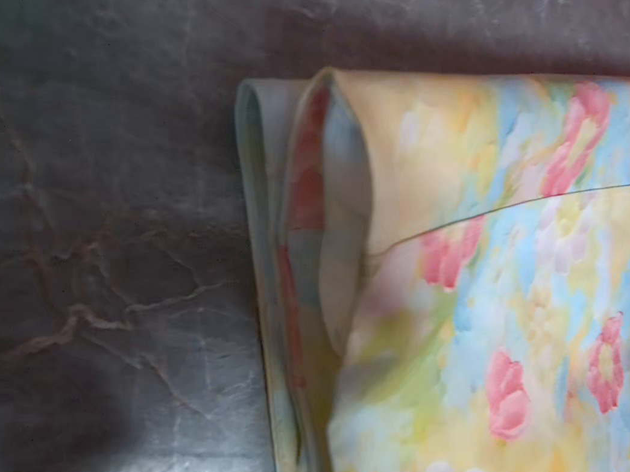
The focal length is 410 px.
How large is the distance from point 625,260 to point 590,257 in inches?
1.42

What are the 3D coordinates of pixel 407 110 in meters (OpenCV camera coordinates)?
(0.022, -0.027, 0.097)

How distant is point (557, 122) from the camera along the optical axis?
0.14 meters

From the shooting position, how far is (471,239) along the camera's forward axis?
127 millimetres

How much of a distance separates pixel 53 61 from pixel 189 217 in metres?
0.04

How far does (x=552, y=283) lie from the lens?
0.562ft

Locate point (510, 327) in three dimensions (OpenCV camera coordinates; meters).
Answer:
(0.080, 0.035, 0.156)

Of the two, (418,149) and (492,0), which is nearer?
(418,149)

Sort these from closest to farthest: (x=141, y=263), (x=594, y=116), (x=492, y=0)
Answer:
(x=141, y=263) < (x=594, y=116) < (x=492, y=0)

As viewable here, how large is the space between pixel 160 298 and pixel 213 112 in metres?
0.05

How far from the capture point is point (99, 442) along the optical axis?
10.9 cm

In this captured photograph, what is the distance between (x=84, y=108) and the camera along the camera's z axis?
108 mm

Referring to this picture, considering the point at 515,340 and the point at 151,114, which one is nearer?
the point at 151,114

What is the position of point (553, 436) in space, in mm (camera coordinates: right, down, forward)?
(107, 84, 165)

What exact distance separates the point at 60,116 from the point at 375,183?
77 mm

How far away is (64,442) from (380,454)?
85mm

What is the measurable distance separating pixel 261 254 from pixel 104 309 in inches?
1.70

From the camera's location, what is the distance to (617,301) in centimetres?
20.2

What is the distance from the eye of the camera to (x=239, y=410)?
0.13 m

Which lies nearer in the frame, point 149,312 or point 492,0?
point 149,312

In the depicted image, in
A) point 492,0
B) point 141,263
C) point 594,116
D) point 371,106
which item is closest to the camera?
point 371,106

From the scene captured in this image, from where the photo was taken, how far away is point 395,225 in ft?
0.32

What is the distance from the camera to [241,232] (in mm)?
127
